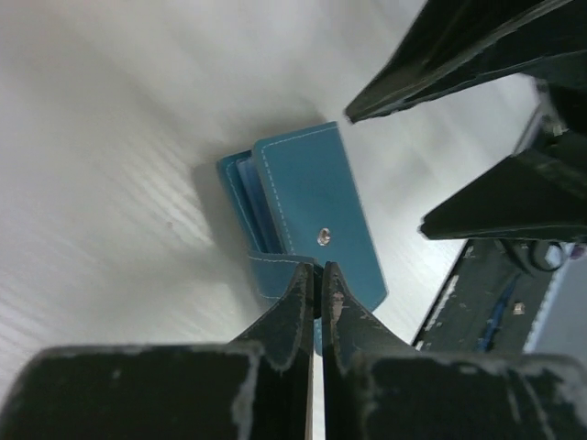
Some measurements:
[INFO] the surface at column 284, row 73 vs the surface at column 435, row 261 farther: The surface at column 435, row 261
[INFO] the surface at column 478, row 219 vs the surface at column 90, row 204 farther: The surface at column 478, row 219
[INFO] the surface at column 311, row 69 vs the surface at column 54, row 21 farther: The surface at column 311, row 69
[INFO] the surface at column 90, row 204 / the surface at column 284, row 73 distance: 11.6 centimeters
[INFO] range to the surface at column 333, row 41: 22.9 centimeters
